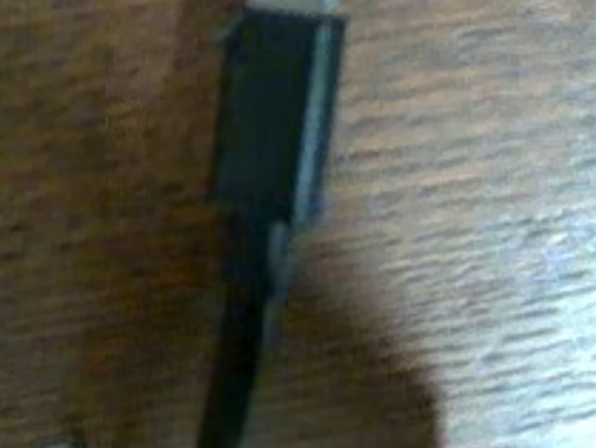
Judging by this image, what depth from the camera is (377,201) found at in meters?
0.093

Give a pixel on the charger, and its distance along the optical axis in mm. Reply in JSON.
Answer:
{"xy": [229, 389], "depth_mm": 95}

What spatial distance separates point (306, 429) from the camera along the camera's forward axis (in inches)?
4.00

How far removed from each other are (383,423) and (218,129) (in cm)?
3.9

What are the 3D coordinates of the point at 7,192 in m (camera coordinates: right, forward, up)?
(-0.028, 0.089, 0.003)

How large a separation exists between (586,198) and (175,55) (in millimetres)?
44

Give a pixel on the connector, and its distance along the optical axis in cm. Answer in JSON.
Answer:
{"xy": [280, 98], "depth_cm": 8.2}

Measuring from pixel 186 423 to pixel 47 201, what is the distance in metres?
0.028

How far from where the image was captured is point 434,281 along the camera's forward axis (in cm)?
9.7

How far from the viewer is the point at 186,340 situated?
96mm

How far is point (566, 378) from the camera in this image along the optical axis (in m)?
0.103

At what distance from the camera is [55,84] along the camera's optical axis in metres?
0.086

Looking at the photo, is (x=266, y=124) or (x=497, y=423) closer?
(x=266, y=124)

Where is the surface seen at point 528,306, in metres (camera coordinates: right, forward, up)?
(0.024, 0.099, -0.009)

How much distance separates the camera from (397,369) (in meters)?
0.100

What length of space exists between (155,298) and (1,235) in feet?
0.054

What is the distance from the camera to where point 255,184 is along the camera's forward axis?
0.085 m
